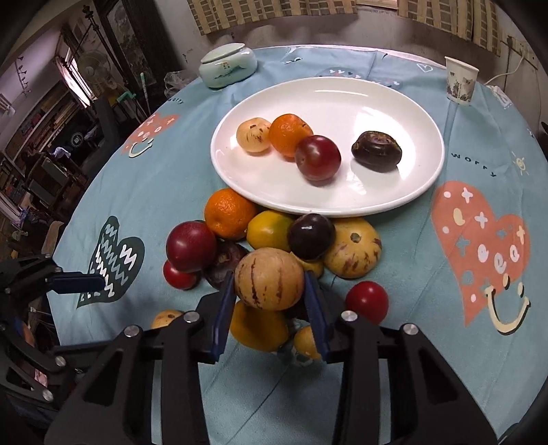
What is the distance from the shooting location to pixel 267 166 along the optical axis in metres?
0.22

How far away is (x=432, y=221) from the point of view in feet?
0.48

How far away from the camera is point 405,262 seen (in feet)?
0.46

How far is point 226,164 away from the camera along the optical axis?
20.9 cm

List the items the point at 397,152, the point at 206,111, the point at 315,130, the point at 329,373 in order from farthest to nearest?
1. the point at 206,111
2. the point at 315,130
3. the point at 397,152
4. the point at 329,373

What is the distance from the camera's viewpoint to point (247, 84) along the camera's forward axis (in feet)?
1.18

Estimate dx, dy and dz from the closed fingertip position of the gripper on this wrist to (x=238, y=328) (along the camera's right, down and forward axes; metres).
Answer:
(-0.022, 0.031, -0.007)

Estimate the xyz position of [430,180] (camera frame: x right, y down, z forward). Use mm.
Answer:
(122, -34, 126)

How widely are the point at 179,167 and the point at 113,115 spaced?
6.397ft

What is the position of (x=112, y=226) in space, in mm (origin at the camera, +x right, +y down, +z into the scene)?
(-237, 4, 248)

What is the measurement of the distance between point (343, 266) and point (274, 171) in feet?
0.40

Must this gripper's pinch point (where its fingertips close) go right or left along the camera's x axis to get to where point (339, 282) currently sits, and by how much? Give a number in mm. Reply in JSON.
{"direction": "right", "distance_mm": 50}

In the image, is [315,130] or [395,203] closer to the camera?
[395,203]

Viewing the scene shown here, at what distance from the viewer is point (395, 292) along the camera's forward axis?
13.2 centimetres

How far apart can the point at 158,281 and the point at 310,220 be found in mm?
161

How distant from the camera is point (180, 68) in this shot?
1.17 metres

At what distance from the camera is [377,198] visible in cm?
16.1

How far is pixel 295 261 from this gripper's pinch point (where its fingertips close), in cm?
2.4

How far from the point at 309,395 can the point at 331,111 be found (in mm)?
307

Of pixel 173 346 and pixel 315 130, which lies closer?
pixel 173 346

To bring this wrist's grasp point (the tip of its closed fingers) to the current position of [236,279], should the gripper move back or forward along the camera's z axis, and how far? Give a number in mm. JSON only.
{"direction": "back", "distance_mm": 19}

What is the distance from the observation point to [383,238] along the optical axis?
154mm

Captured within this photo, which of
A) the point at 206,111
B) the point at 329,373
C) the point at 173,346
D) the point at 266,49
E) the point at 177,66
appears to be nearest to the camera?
the point at 173,346

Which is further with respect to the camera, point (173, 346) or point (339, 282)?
point (339, 282)

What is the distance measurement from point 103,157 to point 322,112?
2064 millimetres

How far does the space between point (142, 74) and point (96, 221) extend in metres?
1.53

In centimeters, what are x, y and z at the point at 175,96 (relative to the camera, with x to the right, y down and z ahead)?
(-24.9, -33.2, 43.3)
